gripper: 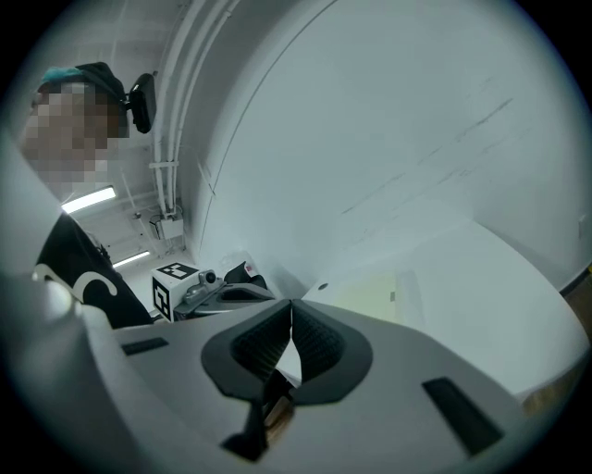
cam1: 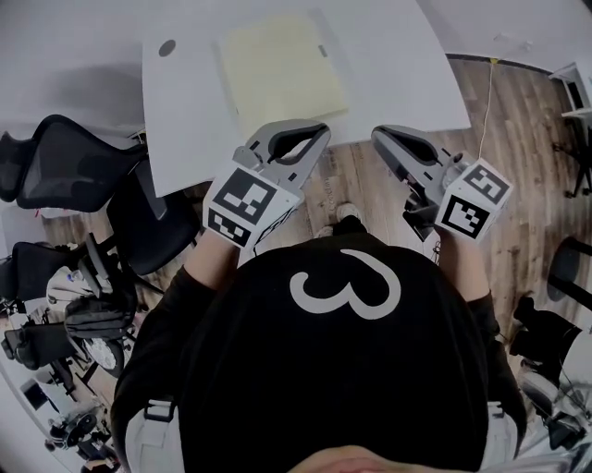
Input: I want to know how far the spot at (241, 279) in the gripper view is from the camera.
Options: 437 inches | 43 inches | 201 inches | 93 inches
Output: 43 inches
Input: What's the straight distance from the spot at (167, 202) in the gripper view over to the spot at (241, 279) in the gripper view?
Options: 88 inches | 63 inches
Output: 88 inches
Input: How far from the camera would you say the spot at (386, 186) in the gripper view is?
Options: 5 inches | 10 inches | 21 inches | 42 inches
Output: 21 inches
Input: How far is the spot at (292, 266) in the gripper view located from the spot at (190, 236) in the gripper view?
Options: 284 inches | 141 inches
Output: 141 inches
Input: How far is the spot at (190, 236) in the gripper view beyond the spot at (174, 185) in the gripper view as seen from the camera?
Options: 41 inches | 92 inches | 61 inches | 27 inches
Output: 61 inches
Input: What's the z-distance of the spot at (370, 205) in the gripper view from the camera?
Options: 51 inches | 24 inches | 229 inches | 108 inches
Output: 24 inches
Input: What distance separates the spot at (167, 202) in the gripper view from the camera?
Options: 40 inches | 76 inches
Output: 76 inches
